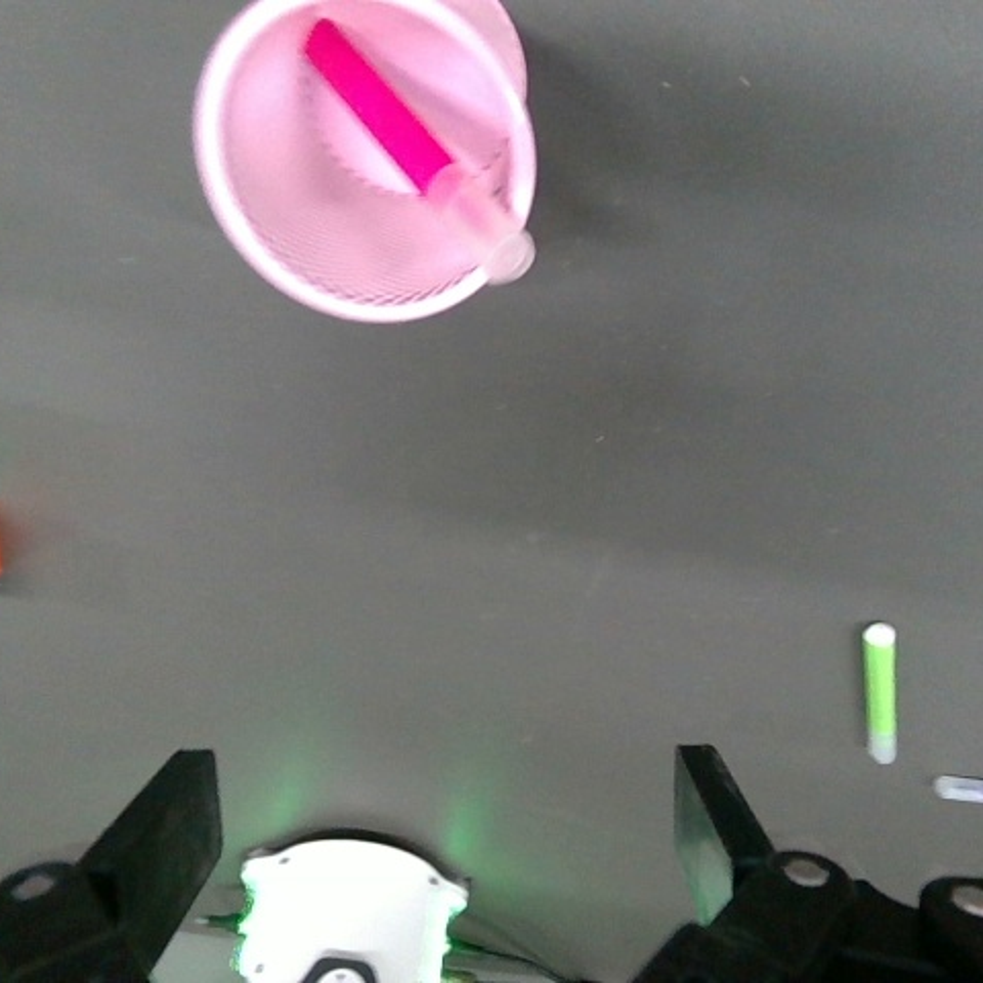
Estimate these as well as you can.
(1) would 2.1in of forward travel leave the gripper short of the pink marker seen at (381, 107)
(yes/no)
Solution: Yes.
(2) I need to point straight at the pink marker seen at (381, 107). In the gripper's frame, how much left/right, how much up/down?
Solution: Left: 2.7cm, up: 17.8cm.
